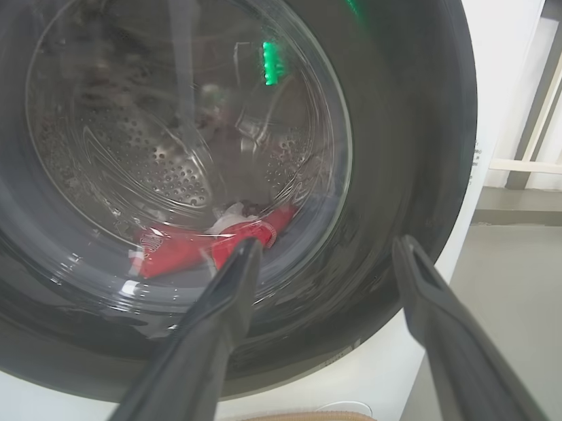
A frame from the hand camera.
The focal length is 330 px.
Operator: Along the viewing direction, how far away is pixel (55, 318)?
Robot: Roughly 34.0 centimetres
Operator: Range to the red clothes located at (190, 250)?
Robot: Roughly 40.5 centimetres
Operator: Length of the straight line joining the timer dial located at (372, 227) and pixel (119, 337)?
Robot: Timer dial not found
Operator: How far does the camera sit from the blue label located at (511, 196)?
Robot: Can't see any blue label
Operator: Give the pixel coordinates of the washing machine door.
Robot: (408, 125)
